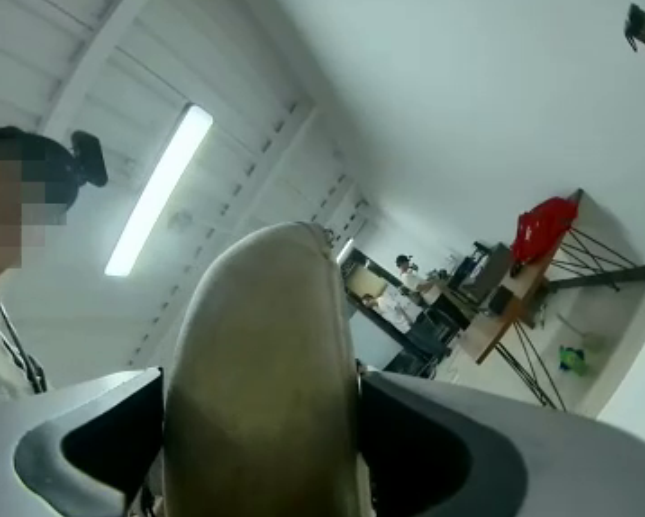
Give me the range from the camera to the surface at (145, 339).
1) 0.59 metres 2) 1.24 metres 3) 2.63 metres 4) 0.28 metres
3
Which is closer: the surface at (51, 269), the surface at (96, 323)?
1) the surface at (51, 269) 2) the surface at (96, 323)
1
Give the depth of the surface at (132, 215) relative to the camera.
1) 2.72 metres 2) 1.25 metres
2
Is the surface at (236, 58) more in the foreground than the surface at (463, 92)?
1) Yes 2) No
2
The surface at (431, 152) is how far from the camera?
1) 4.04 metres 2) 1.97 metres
2
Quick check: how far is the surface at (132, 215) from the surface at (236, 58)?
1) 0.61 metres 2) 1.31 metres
2
